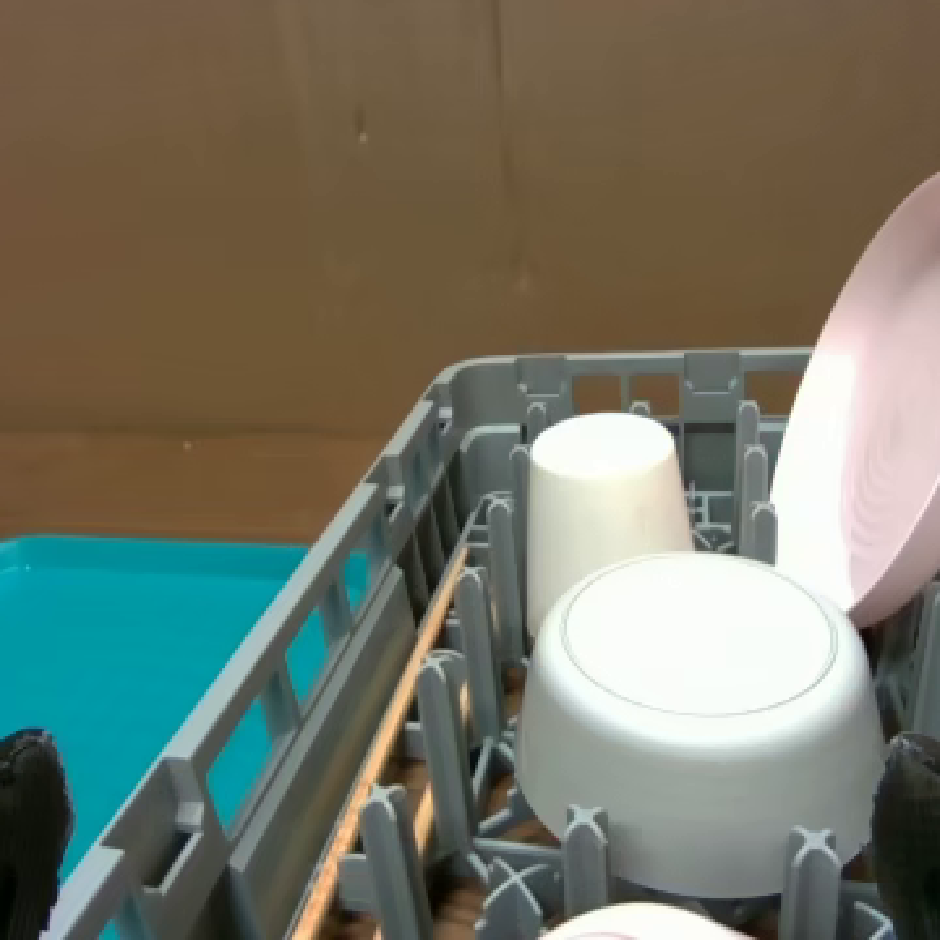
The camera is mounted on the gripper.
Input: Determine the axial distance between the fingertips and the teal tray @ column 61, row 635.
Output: Approx. 31.1 centimetres.
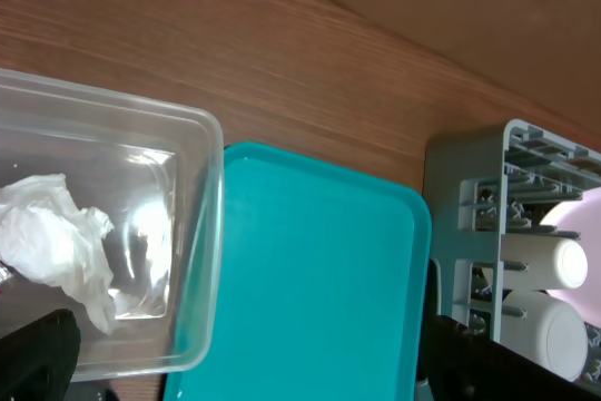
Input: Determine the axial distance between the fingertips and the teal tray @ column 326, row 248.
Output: Approx. 28.1 centimetres.
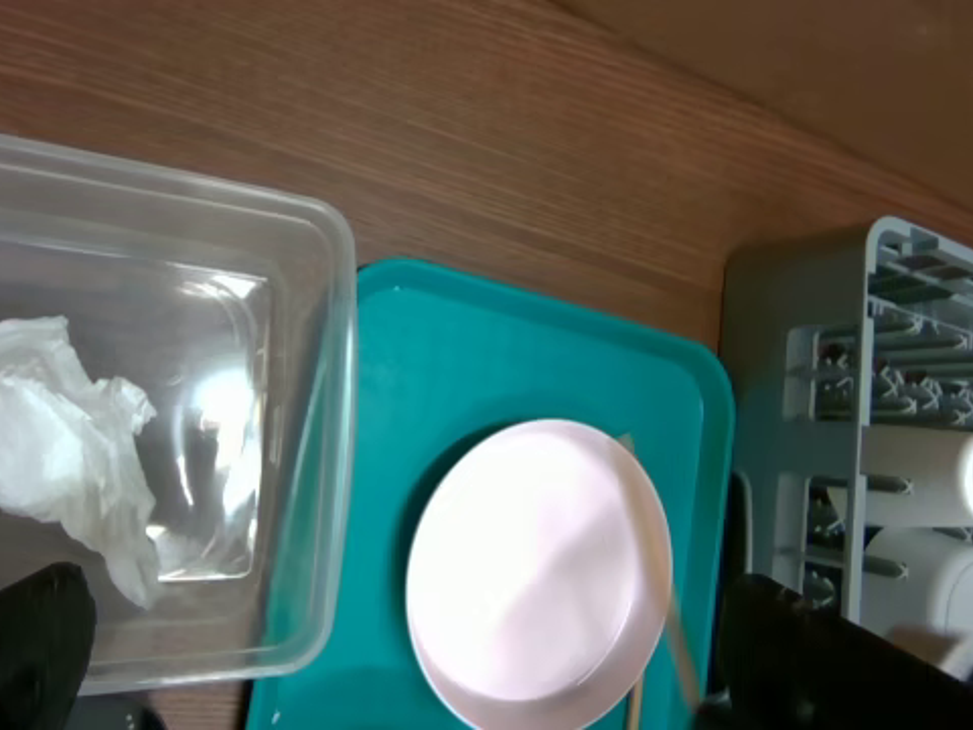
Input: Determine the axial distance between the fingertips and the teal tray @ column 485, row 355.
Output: Approx. 29.7 centimetres.
